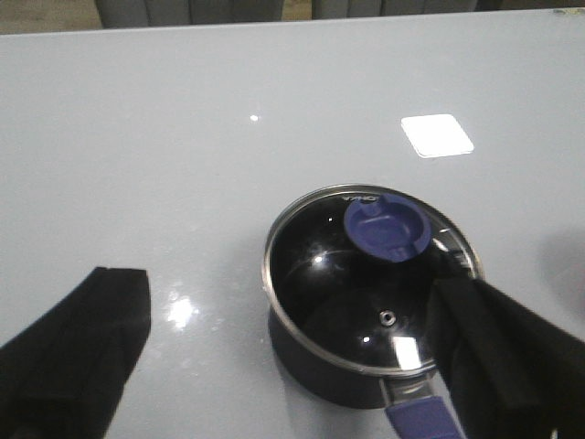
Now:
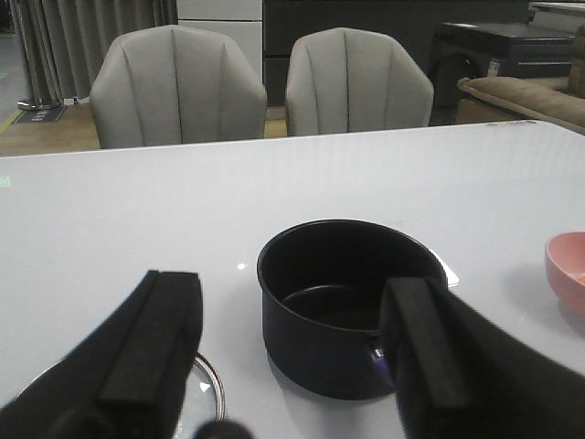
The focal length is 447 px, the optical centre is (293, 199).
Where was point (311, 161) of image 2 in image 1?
[338, 60]
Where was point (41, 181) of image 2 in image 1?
[25, 75]
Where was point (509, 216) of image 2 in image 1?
[562, 158]
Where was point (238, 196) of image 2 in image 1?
[249, 110]
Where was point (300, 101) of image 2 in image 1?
out of view
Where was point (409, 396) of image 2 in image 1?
on the gripper
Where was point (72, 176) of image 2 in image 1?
[60, 68]
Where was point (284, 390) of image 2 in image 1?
[287, 383]
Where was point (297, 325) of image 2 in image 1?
[304, 347]
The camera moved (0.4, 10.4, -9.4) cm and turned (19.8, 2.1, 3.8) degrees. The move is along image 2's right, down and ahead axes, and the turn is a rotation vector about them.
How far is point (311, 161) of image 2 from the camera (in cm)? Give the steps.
Same point in image 1: (338, 60)
Lens distortion: small
With the camera's turn undone = (338, 60) rotated by (-19.8, -2.1, -3.8) degrees = (316, 217)
Parallax in y = 217 - 161 = 56 px
Pixels from centre = 217 - 199 = 18 px
Depth = (focal length · move down - pixels from centre · move ahead) / parallax = (447 · 10.4 - 18 · (-9.4)) / 56 = (4648.8 - (-169.2)) / 56 = 4818 / 56 = 86.0 cm
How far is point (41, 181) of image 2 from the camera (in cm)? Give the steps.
Same point in image 1: (25, 75)
Lens distortion: small
With the camera's turn undone = (25, 75) rotated by (-19.8, -2.1, -3.8) degrees = (8, 250)
Parallax in y = 250 - 181 = 69 px
Pixels from centre = 250 - 199 = 51 px
Depth = (focal length · move down - pixels from centre · move ahead) / parallax = (447 · 10.4 - 51 · (-9.4)) / 69 = (4648.8 - (-479.4)) / 69 = 5128.2 / 69 = 74.3 cm
